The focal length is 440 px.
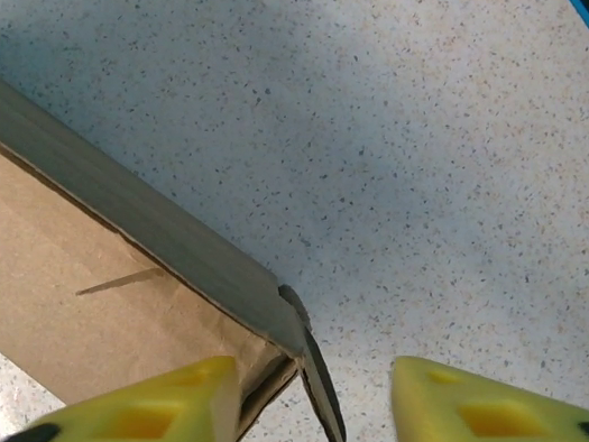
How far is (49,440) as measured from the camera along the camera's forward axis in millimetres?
62

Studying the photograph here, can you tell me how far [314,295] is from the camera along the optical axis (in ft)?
0.943

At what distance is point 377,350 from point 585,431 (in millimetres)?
233

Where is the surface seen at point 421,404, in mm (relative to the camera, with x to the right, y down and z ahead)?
(21, 30, 71)

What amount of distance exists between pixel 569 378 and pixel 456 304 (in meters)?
0.093

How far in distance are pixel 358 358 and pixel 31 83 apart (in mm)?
282

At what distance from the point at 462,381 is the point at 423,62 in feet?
0.957

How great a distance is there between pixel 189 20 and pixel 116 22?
0.163ft

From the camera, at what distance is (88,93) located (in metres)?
0.296

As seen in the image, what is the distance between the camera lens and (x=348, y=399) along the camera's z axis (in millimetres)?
279

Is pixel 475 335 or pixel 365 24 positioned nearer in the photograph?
pixel 475 335

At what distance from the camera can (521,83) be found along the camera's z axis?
324 mm

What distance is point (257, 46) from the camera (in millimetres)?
311

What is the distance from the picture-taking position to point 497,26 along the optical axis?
33.0 centimetres

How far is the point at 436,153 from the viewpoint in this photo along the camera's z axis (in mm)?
310

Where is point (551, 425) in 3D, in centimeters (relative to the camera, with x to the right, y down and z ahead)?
(3.7, 2.9, 6.1)

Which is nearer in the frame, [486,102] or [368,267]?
[368,267]

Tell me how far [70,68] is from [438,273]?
0.935 feet

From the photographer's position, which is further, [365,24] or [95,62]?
[365,24]

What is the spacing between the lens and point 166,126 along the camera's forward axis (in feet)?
0.973

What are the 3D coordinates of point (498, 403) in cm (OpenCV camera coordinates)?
(3.3, 2.9, 6.9)
